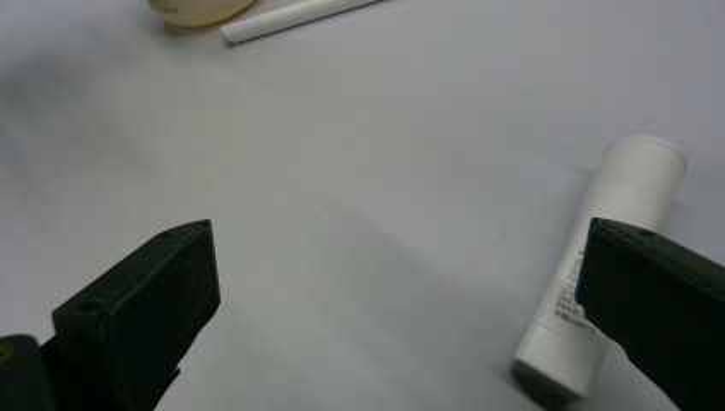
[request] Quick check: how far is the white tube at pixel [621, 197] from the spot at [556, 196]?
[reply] 0.029 metres
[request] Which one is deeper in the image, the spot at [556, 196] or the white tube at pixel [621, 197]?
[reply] The spot at [556, 196]
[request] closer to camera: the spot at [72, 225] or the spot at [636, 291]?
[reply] The spot at [636, 291]
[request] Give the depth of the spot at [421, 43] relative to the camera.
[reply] 0.216 metres
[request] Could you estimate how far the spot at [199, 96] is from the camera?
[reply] 0.238 metres
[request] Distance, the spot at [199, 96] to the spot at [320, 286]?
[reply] 0.162 metres
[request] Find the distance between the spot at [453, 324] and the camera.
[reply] 0.128 metres
